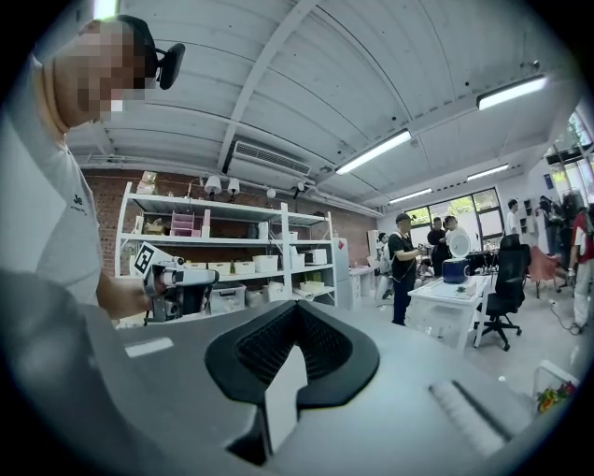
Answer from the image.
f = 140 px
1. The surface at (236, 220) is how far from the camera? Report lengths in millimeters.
approx. 2225 millimeters
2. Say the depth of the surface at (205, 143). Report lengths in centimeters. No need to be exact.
approx. 170 centimeters
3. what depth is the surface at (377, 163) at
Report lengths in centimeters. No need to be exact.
approx. 243 centimeters
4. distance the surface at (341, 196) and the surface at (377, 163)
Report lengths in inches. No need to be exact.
approx. 70 inches
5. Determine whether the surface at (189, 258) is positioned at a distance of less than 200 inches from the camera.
yes
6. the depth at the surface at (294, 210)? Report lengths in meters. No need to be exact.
approx. 3.07 meters
